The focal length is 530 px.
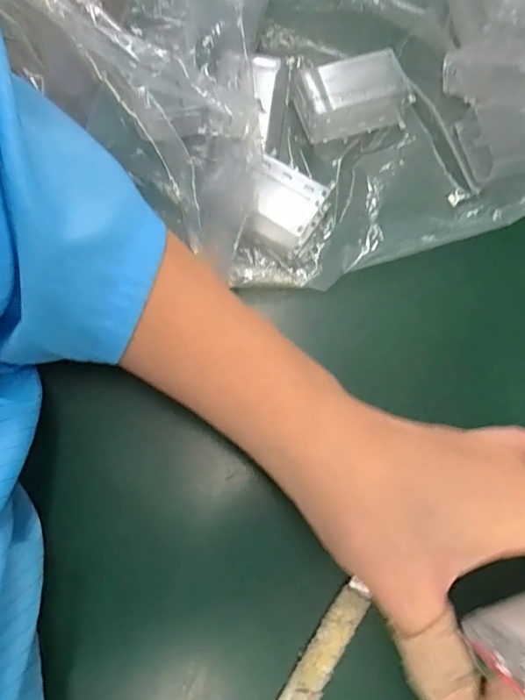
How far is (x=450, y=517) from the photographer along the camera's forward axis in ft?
0.594

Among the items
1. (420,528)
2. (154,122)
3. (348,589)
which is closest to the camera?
(420,528)

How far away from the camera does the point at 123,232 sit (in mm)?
211

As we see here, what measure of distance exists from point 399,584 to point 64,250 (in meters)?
0.168

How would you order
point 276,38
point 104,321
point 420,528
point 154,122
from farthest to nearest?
point 276,38 → point 154,122 → point 104,321 → point 420,528

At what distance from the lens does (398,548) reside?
0.184m

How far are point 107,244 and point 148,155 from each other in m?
0.102

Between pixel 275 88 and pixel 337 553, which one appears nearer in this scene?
pixel 337 553

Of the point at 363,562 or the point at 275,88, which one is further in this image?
the point at 275,88

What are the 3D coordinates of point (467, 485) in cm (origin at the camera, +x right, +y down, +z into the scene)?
(7.1, 4.7, 18.4)

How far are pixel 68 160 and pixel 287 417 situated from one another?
0.473 feet

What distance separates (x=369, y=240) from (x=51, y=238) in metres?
0.152

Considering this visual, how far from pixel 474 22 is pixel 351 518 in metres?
0.277

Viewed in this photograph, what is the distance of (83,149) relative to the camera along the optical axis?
24.4cm

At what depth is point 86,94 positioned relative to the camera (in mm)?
292

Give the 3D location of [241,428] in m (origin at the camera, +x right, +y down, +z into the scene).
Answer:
(-0.008, 0.030, 0.205)

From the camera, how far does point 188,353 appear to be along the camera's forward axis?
0.677 feet

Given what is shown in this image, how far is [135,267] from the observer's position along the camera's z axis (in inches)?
8.19

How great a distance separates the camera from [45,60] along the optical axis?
0.284 m

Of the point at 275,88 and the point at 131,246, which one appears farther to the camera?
the point at 275,88

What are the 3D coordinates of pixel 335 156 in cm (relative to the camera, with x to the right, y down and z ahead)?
(4.1, -10.8, 29.5)

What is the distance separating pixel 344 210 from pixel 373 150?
0.043 m

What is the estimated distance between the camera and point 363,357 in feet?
0.935
